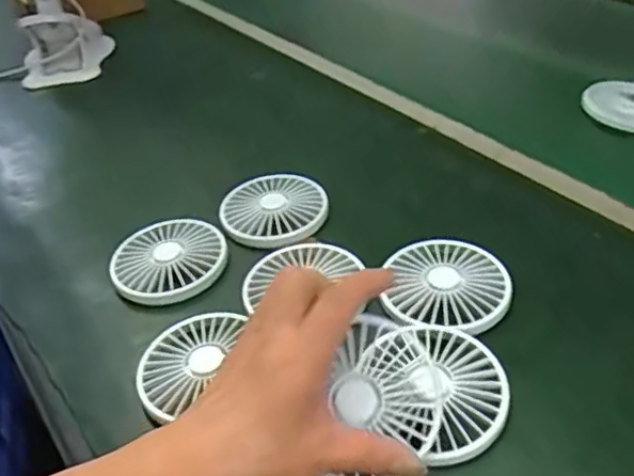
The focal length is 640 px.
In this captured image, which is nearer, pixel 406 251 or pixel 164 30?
pixel 406 251

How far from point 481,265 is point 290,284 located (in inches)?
6.61

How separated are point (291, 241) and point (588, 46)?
1.057 m

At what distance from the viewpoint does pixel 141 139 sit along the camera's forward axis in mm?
907

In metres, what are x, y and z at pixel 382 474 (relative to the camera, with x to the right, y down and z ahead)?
(0.033, 0.119, 0.322)

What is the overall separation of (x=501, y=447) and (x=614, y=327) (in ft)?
0.408

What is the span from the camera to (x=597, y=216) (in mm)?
496

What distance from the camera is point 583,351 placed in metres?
0.398

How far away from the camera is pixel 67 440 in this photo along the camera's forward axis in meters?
0.395

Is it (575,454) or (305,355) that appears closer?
(305,355)

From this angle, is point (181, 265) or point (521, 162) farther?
point (521, 162)

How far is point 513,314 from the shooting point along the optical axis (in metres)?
0.422

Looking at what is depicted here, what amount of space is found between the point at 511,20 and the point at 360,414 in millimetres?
1246

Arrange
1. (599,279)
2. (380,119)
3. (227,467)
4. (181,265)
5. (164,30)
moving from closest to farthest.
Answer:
(227,467) < (599,279) < (181,265) < (380,119) < (164,30)

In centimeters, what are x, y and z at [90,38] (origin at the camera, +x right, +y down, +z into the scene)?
(-30.0, -26.3, 84.3)

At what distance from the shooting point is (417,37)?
153.9 centimetres

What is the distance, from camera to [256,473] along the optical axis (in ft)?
0.958

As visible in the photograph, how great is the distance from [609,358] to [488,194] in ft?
0.628

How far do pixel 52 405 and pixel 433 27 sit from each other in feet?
4.331

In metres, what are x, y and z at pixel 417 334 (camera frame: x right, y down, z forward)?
(0.063, 0.061, 0.401)

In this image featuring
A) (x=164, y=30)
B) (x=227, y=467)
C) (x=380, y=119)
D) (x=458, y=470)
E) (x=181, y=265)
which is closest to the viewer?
(x=227, y=467)

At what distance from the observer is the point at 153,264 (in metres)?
0.484

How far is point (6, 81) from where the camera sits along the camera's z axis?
31.48 inches
